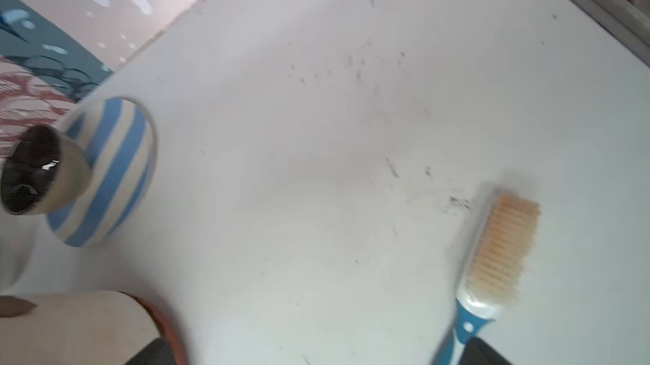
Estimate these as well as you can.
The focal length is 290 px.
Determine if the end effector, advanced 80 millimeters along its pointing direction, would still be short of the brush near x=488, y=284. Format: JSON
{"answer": true}

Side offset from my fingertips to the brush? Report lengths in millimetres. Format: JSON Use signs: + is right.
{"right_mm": 128}

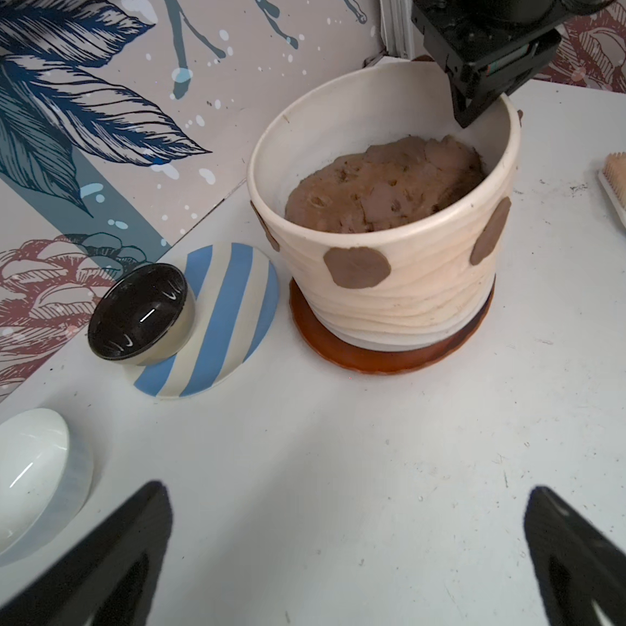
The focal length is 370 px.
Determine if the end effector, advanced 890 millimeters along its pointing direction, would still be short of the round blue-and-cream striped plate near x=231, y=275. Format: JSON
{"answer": false}

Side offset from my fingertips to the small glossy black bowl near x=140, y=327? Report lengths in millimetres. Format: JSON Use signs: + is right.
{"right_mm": -239}

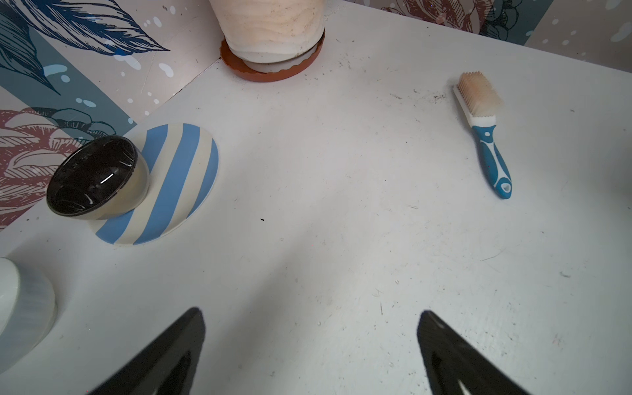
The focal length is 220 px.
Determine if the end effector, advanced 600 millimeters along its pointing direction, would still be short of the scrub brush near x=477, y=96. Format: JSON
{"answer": false}

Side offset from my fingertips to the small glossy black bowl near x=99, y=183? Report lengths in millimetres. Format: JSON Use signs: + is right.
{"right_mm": -299}

